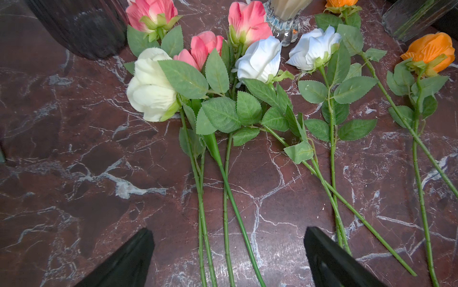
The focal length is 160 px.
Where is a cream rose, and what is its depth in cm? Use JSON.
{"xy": [151, 84], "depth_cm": 18.9}
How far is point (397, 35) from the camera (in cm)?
35.1
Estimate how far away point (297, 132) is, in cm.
24.0
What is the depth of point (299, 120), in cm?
26.0
